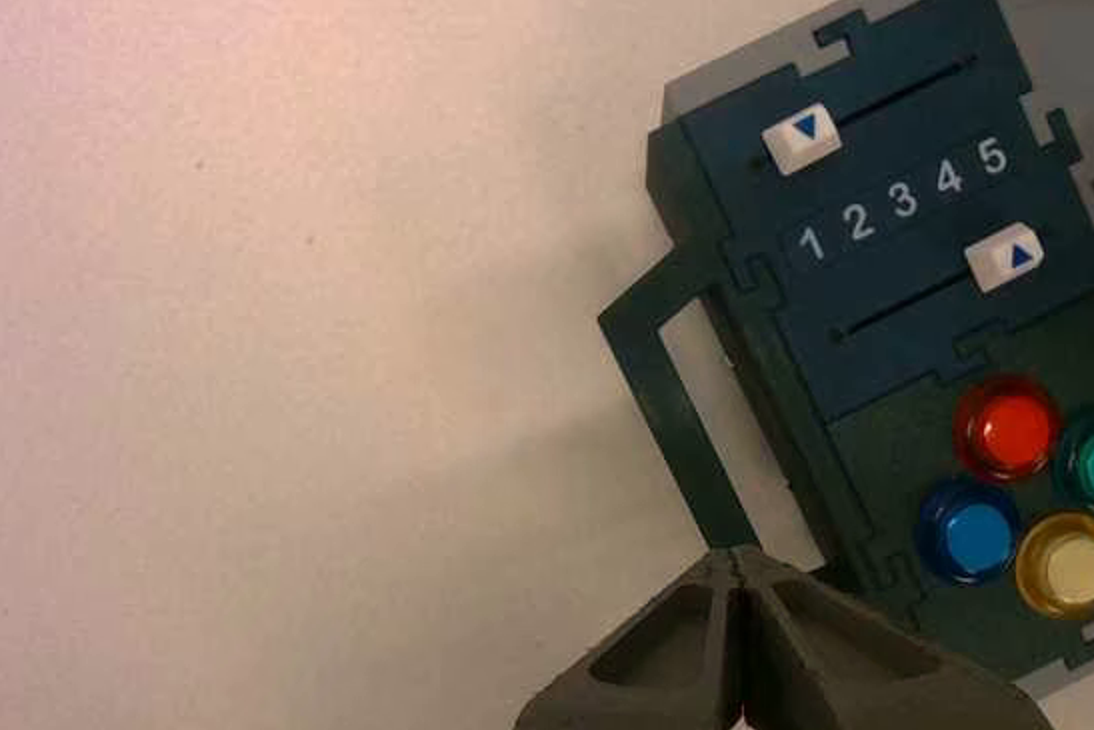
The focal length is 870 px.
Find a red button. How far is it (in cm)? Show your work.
Position in the image: (1007, 427)
Edge pixels: (955, 429), (1059, 429)
Apparent size = 1059 - 955 = 104 px
Real size ≈ 3.0 cm
Depth = focal length × real size / apparent size = 870 × 3.0 / 104 = 25.1 cm
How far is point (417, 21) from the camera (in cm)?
32.6
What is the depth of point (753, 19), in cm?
33.1
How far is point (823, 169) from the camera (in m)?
0.252
